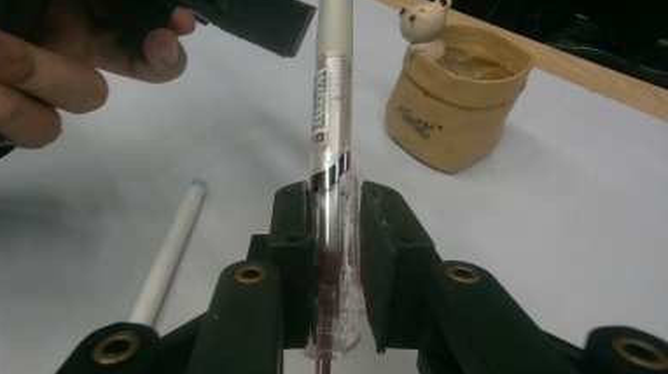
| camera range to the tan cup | 23cm |
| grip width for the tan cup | 7cm |
